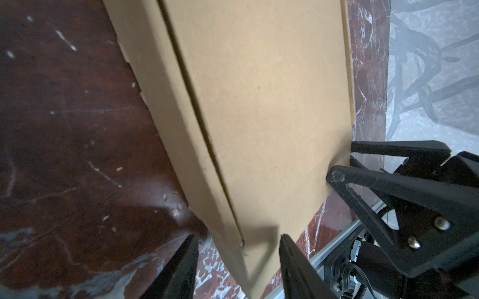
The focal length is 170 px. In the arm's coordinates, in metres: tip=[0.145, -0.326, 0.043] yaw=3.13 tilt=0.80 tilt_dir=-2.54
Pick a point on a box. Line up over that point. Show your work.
Box: pixel (259, 103)
Spot straight below the gripper: (237, 245)
Error right in the picture ≈ 0.001 m
Error up in the picture ≈ 0.071 m
Picture right, in the arm's axes = (cos(yaw), sin(yaw)) = (cos(3.13), sin(3.13)) = (-1.000, 0.012)
Picture up, in the arm's axes = (-sin(yaw), cos(yaw)) = (-0.012, -1.000)
Move = error right × picture right + error up × picture up = 0.001 × (-1.000, 0.012) + 0.071 × (-0.012, -1.000) = (-0.002, -0.071) m
New position = tip + move = (0.145, -0.326) + (-0.002, -0.071) = (0.143, -0.397) m
Distance to move = √((-0.002)² + (-0.071)²) = 0.071 m
Lined up before moving (within 0.02 m)? 0.071 ≥ 0.02, so no
